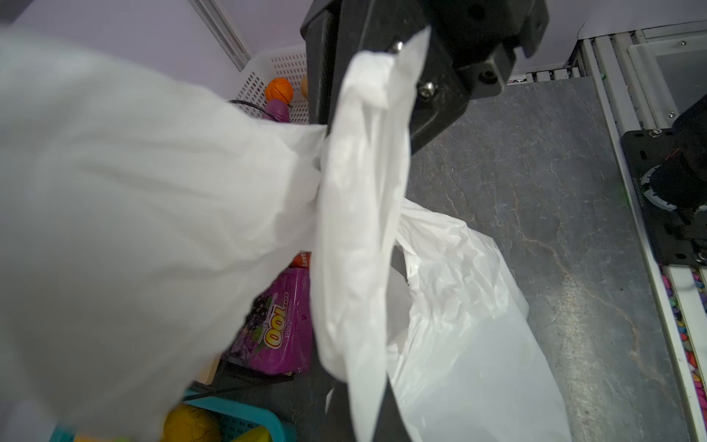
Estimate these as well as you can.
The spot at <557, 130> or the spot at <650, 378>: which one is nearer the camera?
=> The spot at <650, 378>.
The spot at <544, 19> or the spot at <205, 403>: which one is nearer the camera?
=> The spot at <544, 19>.
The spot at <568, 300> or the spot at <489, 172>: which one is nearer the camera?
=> The spot at <568, 300>.
